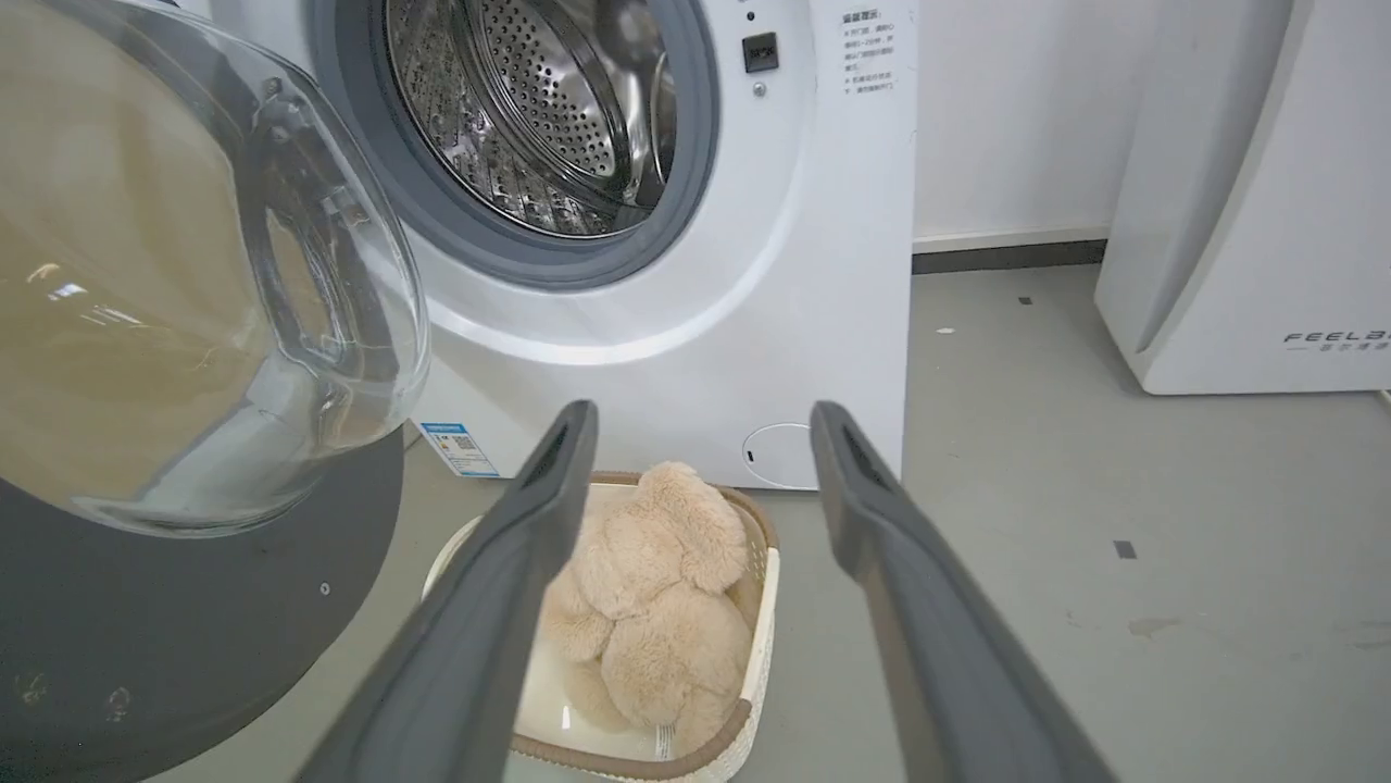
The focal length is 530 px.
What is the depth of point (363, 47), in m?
0.449
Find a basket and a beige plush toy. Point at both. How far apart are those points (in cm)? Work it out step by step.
Basket: at (731, 748), depth ≈ 36.0 cm
Beige plush toy: at (644, 623), depth ≈ 45.5 cm
Gap in the image plane ≈ 8.1 cm
Depth gap = 45.5 - 36.0 = 9.5 cm
Total distance = √(gap in the image plane² + depth gap²) = √(8.1² + 9.5²) = 12.5 cm
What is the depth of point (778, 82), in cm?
36.5
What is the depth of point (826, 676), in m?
0.500
